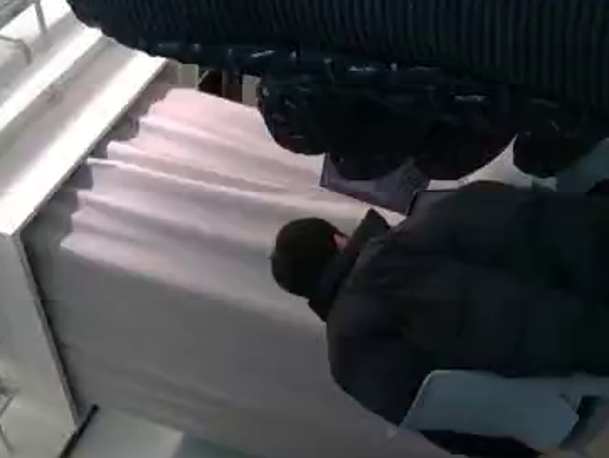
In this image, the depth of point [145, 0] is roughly 8 centimetres.
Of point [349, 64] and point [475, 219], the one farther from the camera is point [475, 219].
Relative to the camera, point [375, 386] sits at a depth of 120 centimetres.
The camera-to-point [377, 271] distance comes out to 119 centimetres.
